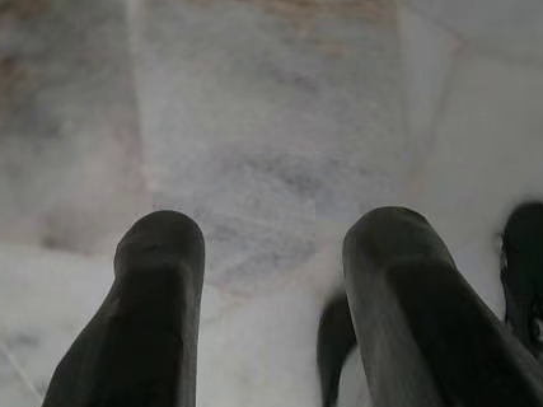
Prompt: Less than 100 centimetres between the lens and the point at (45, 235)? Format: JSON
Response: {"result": true}

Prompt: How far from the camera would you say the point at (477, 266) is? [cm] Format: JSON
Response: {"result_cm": 62.9}

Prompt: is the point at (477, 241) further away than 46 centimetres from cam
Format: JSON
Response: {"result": true}

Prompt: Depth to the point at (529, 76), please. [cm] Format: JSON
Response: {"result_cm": 60.8}

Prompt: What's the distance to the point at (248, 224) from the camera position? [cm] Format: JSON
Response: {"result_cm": 62.2}

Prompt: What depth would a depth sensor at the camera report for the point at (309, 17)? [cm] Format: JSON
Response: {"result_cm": 60.0}

